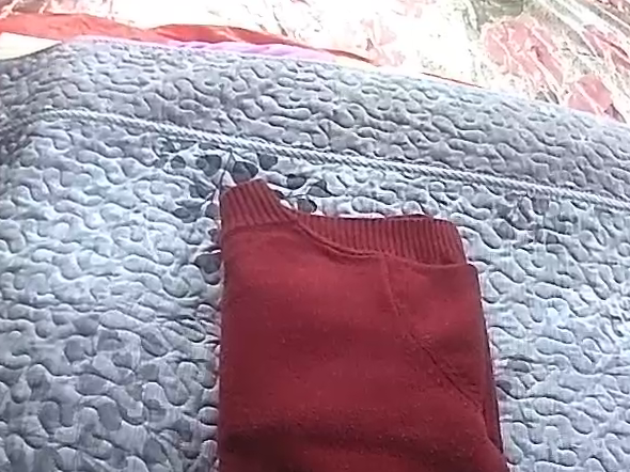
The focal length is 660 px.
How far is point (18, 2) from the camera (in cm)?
117.3
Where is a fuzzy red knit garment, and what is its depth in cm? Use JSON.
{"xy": [357, 396], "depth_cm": 52.0}
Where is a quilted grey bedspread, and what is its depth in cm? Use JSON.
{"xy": [19, 337], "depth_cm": 56.6}
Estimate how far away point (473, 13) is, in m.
1.268
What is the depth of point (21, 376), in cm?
54.0
